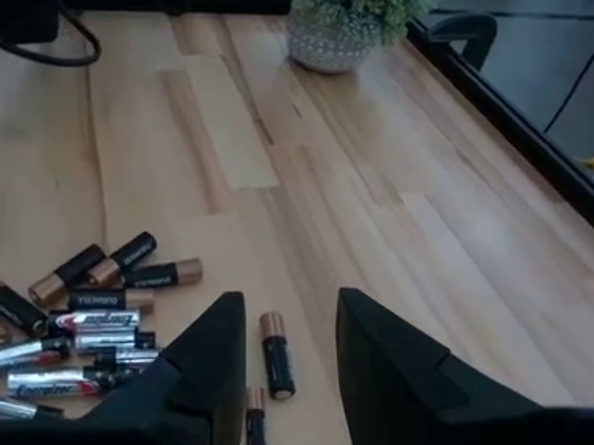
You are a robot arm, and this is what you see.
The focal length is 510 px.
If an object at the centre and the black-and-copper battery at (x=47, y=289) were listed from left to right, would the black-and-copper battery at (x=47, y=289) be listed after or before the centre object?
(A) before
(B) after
A
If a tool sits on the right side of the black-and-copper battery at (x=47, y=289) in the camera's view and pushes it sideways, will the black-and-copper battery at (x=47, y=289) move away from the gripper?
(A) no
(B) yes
B
